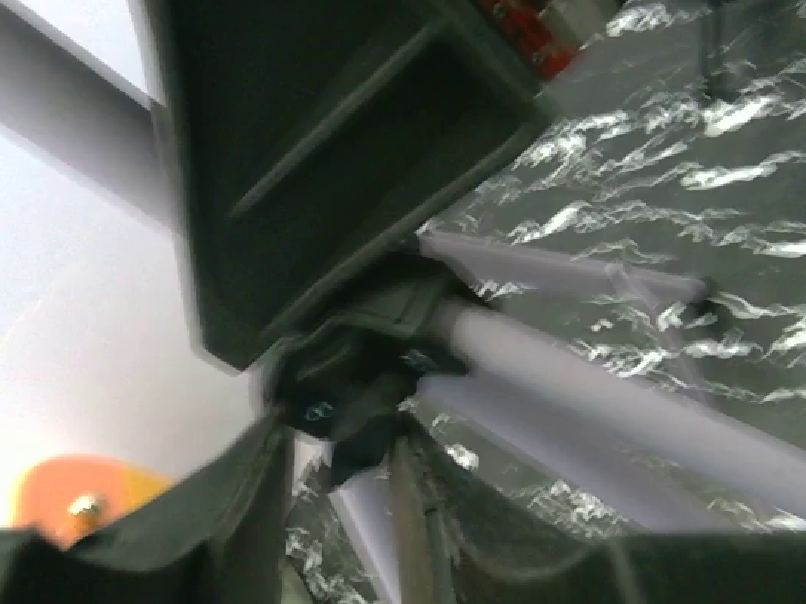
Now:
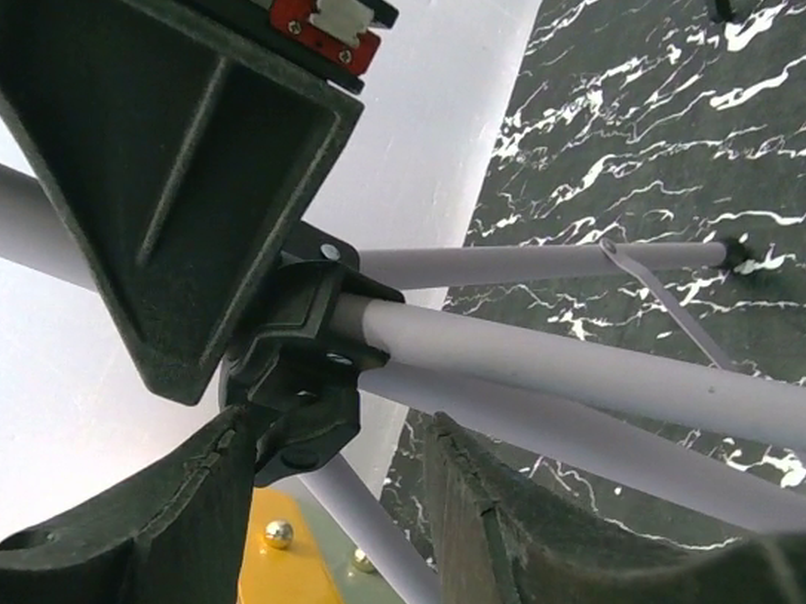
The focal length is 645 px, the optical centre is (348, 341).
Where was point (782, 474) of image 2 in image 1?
hidden
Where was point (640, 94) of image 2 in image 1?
[623, 149]
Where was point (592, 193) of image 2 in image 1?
[559, 238]
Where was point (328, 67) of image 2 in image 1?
moved
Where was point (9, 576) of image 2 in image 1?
on the gripper
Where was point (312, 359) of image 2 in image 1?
moved
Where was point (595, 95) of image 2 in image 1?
[579, 140]
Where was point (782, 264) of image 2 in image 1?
[745, 353]
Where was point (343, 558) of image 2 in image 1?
hidden
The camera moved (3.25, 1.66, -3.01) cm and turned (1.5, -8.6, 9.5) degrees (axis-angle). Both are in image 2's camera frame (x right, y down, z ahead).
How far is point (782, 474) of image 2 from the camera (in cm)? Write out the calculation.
Match in image 1: hidden, so can't triangulate
Depth ≈ 31.0 cm
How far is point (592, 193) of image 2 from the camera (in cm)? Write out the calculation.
Match in image 1: (559, 238)
Lens distortion: small
Without the rotation = (559, 238) rotated by (-1.5, 8.6, -9.5) degrees = (651, 206)
Shift in x = 651 − 592 = 59 px
Pixels from centre = 651 − 348 = 303 px
Depth = (focal length × move right − pixels from centre × move ahead) / shift = (645 × 3.25 − 303 × (-3.01)) / 59 = (2096.25 − (-912.03)) / 59 = 3008.28 / 59 = 51.0 cm
